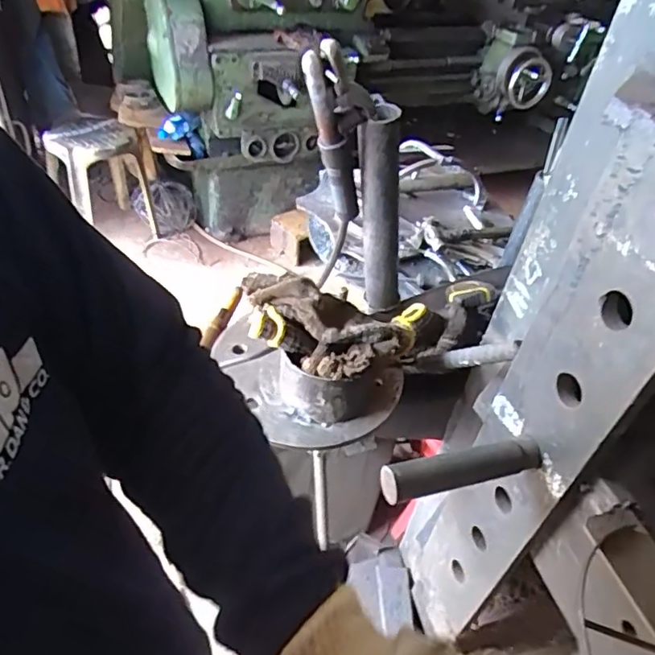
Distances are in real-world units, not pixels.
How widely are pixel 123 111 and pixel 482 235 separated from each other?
175.4 centimetres

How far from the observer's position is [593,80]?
1.738ft

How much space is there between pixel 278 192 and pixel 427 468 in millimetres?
2024

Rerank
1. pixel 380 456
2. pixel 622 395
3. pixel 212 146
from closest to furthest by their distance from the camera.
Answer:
pixel 622 395, pixel 380 456, pixel 212 146

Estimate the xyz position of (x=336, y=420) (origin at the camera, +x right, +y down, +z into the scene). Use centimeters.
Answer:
(1.1, 10.6, 63.0)

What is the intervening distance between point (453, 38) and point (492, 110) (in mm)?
355

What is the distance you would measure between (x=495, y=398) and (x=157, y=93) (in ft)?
6.650

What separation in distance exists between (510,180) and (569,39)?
61.7 cm

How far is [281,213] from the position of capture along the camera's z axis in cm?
230.2

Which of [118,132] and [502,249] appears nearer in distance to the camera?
[502,249]

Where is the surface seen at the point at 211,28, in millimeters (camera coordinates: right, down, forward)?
(-408, -1049, 1943)

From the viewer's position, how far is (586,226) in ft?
1.459

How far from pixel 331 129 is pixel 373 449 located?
27.12 inches

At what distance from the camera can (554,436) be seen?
52.1cm

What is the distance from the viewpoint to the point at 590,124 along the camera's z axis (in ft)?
1.667

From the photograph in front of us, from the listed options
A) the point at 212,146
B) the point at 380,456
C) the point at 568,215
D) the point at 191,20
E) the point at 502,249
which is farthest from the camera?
the point at 212,146

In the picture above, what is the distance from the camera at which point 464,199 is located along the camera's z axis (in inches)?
43.42

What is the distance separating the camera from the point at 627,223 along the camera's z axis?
1.338ft

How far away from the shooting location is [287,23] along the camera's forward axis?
195.7 centimetres

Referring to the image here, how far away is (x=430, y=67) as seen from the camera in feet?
7.690

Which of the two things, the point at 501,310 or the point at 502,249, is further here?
the point at 502,249

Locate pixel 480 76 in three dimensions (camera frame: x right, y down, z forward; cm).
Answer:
(62.9, -102.8, 227.3)

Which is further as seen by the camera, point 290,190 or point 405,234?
point 290,190
